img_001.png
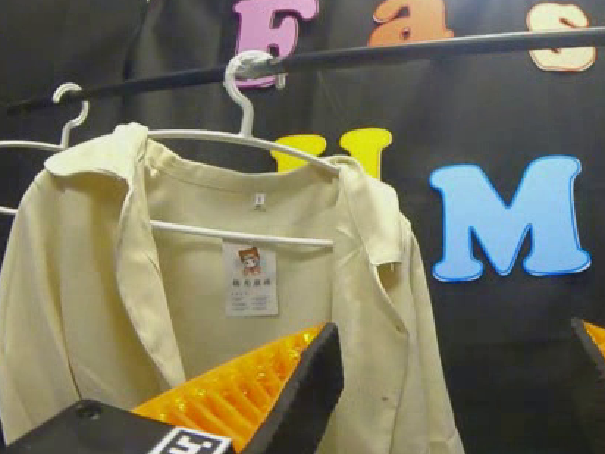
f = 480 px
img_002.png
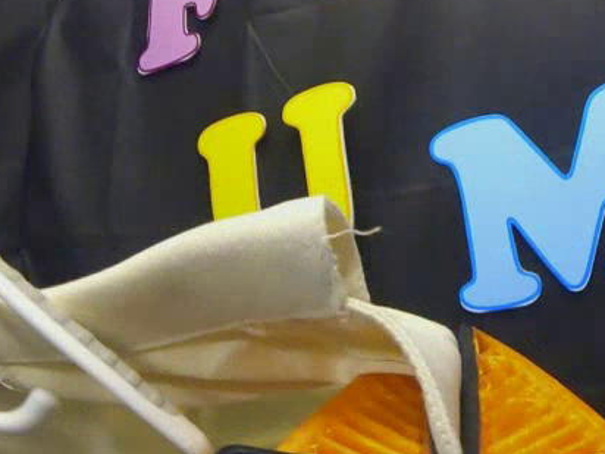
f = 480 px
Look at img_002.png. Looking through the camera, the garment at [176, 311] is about 153 mm away.
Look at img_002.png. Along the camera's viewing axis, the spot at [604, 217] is 454 mm out.
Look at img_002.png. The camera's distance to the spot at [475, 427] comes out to 92 mm.
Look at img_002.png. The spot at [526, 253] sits 498 mm from the camera.
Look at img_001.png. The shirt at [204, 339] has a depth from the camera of 428 mm.
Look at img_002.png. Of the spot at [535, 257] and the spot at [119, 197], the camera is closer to the spot at [535, 257].
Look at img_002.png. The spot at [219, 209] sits 702 mm from the camera.
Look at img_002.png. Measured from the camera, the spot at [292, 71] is 678 mm away.
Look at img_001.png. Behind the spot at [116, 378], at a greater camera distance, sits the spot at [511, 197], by 540 mm.
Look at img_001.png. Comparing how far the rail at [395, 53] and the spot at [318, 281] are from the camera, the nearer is the rail at [395, 53].
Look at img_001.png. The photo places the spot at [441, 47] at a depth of 336 mm.
